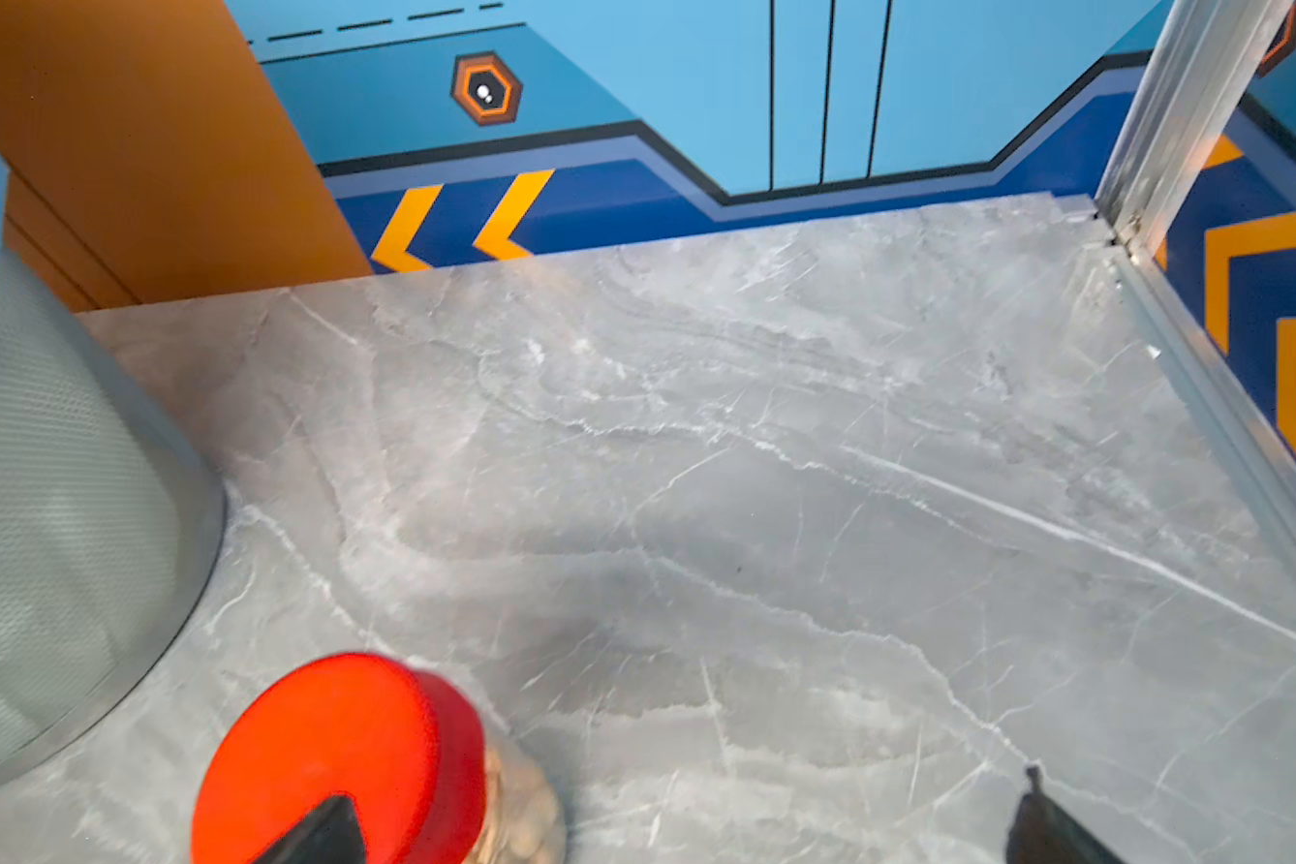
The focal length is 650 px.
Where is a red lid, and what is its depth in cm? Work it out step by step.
Position in the image: (365, 728)
Endpoints: (222, 742), (470, 850)
Span in the image = √((470 - 222)² + (850 - 742)²) = 270 px
Physical span ≈ 7.3 cm
Distance = focal length × physical span / span in the image = 650 × 7.3 / 270 = 17.6 cm
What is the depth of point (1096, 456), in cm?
35.1
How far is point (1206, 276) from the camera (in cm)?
44.7
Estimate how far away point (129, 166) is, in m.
0.45
